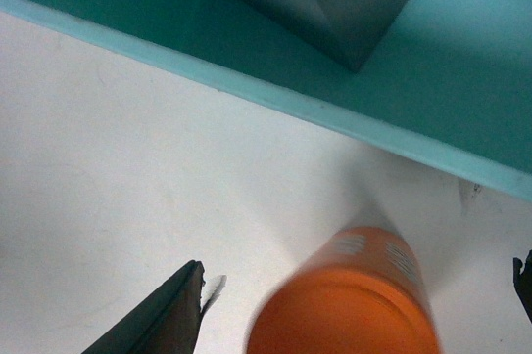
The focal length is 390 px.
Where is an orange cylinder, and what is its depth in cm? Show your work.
Location: (345, 337)
Endpoints: (257, 316), (429, 316)
Size in the image = 429 − 257 = 172 px
Actual size ≈ 3.9 cm
Depth = focal length × actual size / size in the image = 390 × 3.9 / 172 = 8.8 cm
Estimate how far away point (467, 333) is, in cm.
15.6
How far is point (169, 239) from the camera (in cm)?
18.7
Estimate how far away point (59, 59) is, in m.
0.206
